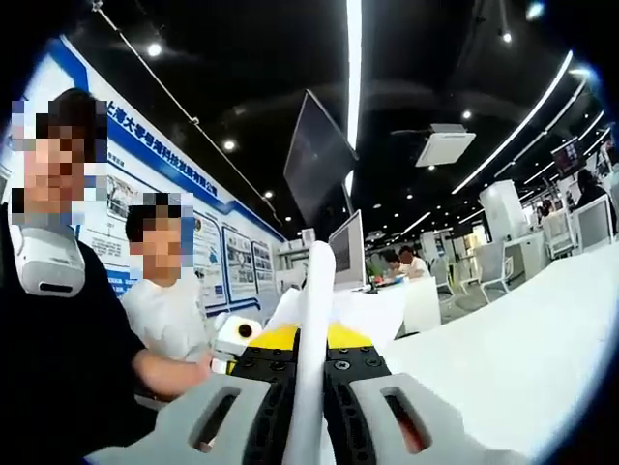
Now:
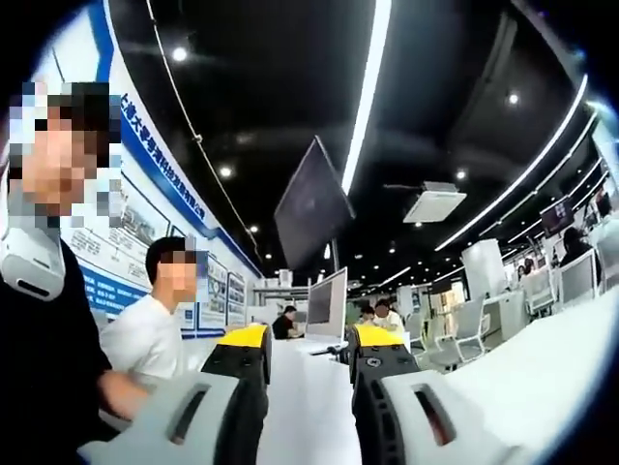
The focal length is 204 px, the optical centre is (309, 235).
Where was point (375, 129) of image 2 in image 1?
[370, 79]
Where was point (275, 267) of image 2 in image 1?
[296, 229]
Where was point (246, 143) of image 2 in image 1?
[243, 114]
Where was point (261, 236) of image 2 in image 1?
[278, 201]
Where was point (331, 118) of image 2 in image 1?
[324, 73]
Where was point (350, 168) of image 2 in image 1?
[353, 119]
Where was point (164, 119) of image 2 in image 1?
[156, 112]
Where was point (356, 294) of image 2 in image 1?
[380, 245]
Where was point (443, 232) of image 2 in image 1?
[458, 174]
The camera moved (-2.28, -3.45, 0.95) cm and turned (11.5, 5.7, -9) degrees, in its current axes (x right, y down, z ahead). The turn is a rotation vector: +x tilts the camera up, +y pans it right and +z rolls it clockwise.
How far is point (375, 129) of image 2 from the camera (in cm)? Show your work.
In image 1: (370, 79)
Lens distortion: too large to triangulate
Estimated depth ≈ 204.9 cm
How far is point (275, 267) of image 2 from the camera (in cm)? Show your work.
In image 1: (296, 229)
Lens distortion: small
Without the rotation = (296, 229) rotated by (-11.5, -5.7, 9) degrees = (273, 267)
Shift in x = 273 - 275 = -2 px, too small to triangulate
Estimated depth ≈ 593.4 cm
